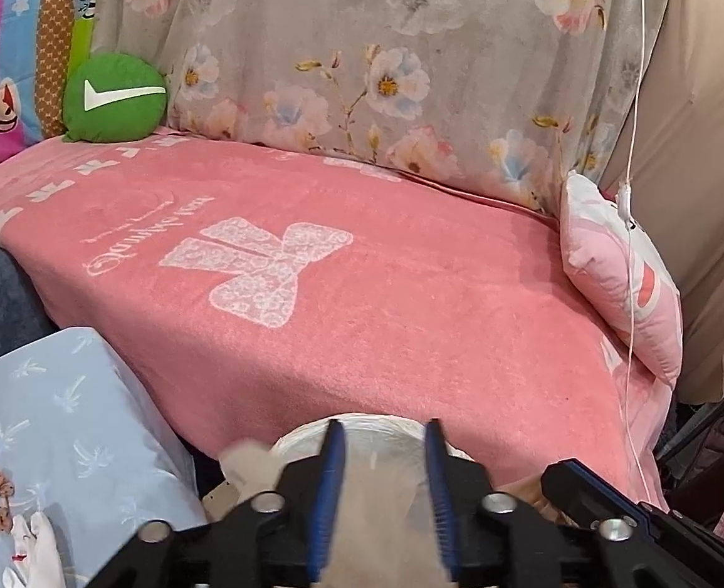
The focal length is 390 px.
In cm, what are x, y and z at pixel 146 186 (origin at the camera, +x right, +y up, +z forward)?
(-43.5, 22.6, 67.5)

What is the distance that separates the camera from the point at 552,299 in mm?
592

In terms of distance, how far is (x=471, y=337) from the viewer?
48.0cm

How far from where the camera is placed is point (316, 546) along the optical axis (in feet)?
0.23

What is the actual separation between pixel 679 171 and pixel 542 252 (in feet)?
1.38

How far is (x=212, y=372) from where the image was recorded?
1.382 feet

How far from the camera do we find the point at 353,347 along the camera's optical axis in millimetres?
428

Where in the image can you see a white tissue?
(34, 568)

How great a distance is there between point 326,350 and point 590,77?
0.79 meters

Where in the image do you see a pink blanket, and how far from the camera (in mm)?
[379,311], 489 mm

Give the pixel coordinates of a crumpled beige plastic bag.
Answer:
[379, 555]

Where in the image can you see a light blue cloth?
(34, 399)

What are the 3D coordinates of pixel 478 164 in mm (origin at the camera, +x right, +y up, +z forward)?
(272, 314, 855)

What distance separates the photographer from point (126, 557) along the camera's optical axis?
55mm

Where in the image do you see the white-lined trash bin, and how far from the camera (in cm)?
(296, 444), 34.1 cm

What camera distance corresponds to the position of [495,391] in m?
0.41

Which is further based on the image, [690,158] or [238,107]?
[238,107]

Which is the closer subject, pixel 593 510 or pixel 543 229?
pixel 593 510

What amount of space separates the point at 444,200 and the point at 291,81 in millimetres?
492

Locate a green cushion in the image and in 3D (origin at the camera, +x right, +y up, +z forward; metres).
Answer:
(116, 98), at (-0.727, 0.593, 0.861)

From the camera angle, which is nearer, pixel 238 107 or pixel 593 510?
pixel 593 510

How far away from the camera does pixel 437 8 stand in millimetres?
668

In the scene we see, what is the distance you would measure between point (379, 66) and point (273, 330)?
2.269ft
